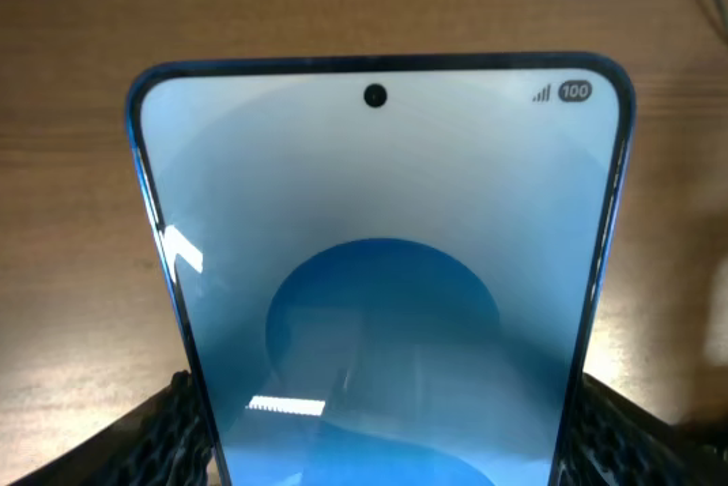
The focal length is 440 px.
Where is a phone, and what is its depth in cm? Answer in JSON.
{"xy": [383, 191], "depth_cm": 7.3}
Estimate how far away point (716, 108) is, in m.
0.395
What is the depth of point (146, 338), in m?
0.384
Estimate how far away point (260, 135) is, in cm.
6.9
